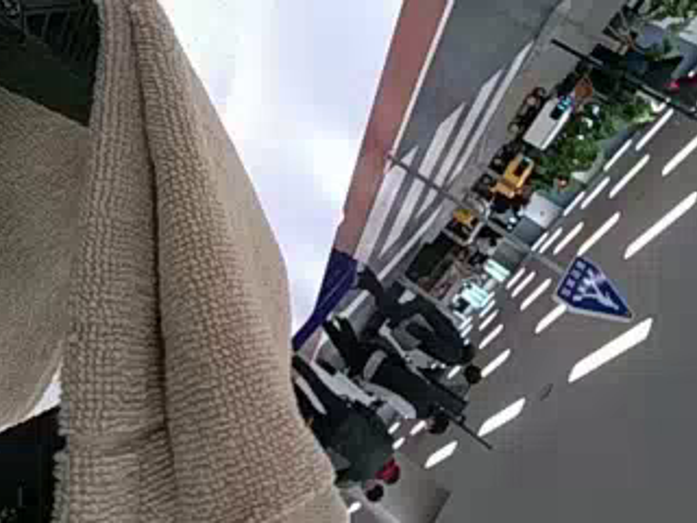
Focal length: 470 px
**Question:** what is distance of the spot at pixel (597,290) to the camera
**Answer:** 3.17 metres

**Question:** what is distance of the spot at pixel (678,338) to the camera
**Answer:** 3.91 metres

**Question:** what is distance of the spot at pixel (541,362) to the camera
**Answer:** 6.11 metres

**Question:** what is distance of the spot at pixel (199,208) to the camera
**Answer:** 0.15 metres

